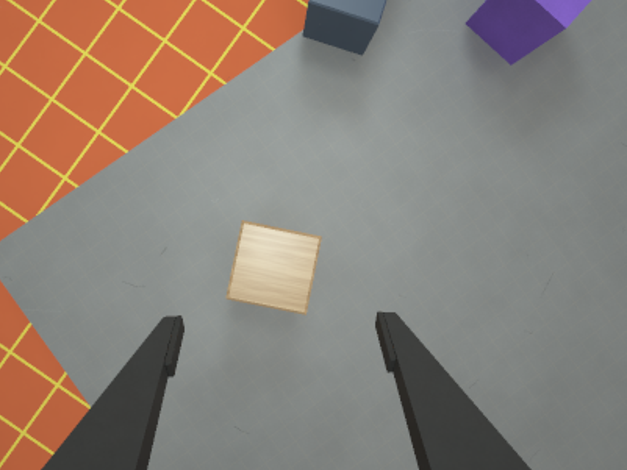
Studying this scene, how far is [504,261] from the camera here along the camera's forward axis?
0.835 ft

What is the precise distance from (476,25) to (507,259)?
5.41 inches

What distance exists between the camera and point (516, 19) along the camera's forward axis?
0.222 metres

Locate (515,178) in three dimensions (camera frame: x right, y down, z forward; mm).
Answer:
(117, -33, 254)

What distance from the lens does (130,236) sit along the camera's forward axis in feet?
0.757

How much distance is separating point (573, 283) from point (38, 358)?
1.026 feet

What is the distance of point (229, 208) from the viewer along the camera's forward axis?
0.776 feet

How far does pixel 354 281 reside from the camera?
0.245 m

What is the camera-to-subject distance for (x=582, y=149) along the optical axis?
259 mm

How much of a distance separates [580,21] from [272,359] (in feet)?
0.887

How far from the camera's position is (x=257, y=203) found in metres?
0.238

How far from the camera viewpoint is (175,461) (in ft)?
0.774

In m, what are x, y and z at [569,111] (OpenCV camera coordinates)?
(0.150, -0.073, 0.257)
